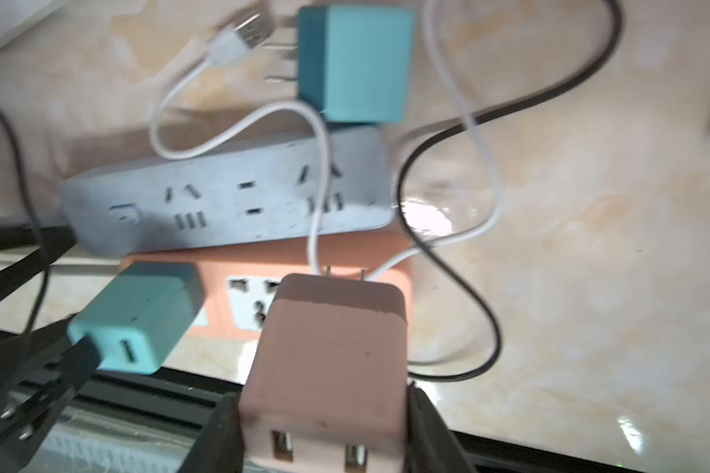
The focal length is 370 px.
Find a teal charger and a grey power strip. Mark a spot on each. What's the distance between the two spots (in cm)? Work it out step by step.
Teal charger: at (142, 312), depth: about 16.1 cm
Grey power strip: at (236, 195), depth: about 17.6 cm
Offset in the image plane: about 6.2 cm
Depth offset = 17.6 - 16.1 = 1.5 cm
Distance = sqrt(offset in the image plane^2 + depth offset^2) = sqrt(6.2^2 + 1.5^2) = 6.4 cm
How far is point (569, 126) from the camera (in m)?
0.161
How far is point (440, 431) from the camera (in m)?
0.077
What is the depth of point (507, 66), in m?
0.157
